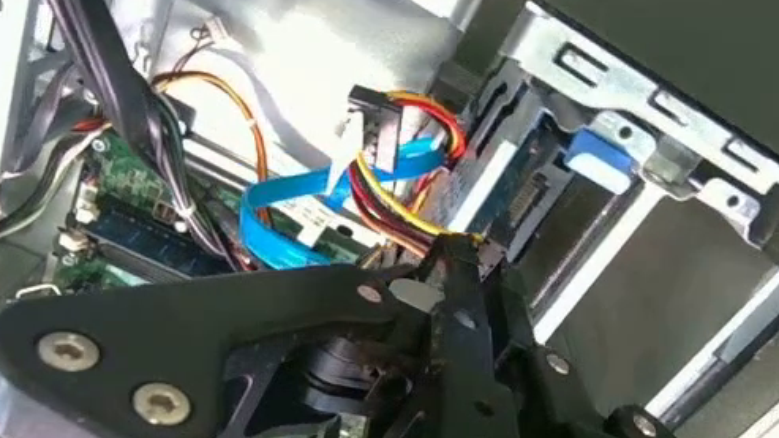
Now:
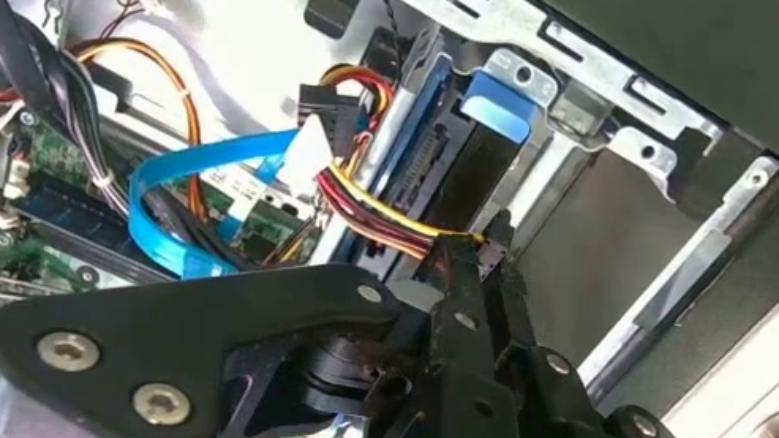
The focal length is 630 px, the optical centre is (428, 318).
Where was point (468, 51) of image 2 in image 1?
[567, 108]
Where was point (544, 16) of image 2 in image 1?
[655, 86]
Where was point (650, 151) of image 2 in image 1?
[735, 200]
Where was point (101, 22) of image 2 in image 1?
[175, 56]
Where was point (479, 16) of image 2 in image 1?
[596, 86]
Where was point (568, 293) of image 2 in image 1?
[625, 317]
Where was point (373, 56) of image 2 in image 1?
[440, 89]
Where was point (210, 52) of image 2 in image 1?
[276, 83]
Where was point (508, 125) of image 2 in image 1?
[609, 179]
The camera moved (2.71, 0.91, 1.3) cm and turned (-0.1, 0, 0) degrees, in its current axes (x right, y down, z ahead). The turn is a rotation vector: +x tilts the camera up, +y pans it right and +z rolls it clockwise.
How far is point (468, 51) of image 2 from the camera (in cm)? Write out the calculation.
Match in image 1: (567, 108)
Lens distortion: small
Without the rotation = (567, 108) rotated by (0.1, 0, 0) degrees = (567, 107)
Shift in x = 567 - 468 = 99 px
Pixels from centre = 567 - 428 = 139 px
Depth = (focal length * move right - pixels from centre * move ahead) / shift = (630 * 2.71 - 139 * 1.3) / 99 = (1707.3 - 180.7) / 99 = 1526.6 / 99 = 15.4 cm
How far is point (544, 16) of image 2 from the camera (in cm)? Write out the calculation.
Match in image 1: (655, 86)
Lens distortion: small
Without the rotation = (655, 86) rotated by (0.1, 0, 0) degrees = (655, 85)
Shift in x = 655 - 544 = 111 px
Pixels from centre = 655 - 428 = 227 px
Depth = (focal length * move right - pixels from centre * move ahead) / shift = (630 * 2.71 - 227 * 1.3) / 111 = (1707.3 - 295.1) / 111 = 1412.2 / 111 = 12.7 cm
